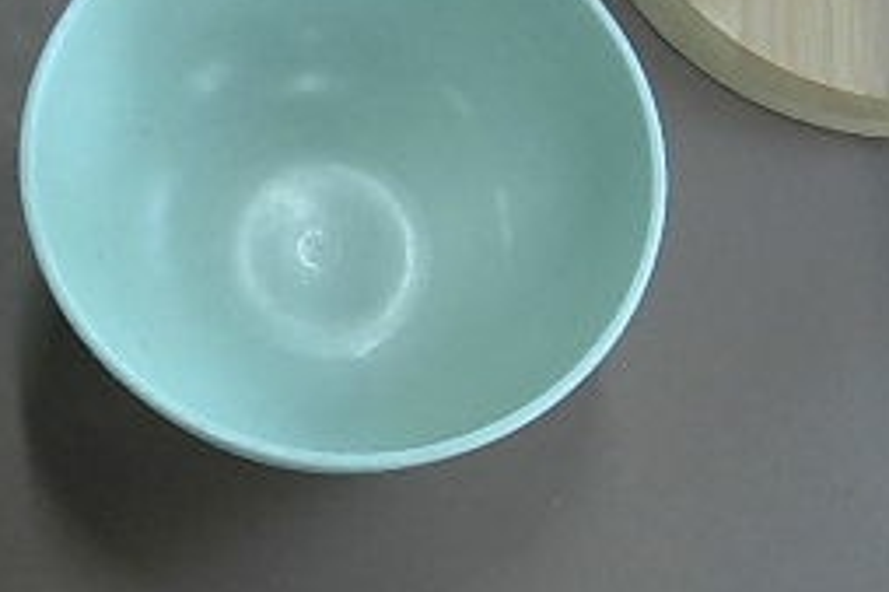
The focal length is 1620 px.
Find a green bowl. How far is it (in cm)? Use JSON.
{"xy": [344, 152], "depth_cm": 38.0}
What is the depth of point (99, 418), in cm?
37.4
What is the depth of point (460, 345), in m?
0.36
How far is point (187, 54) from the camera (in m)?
0.36
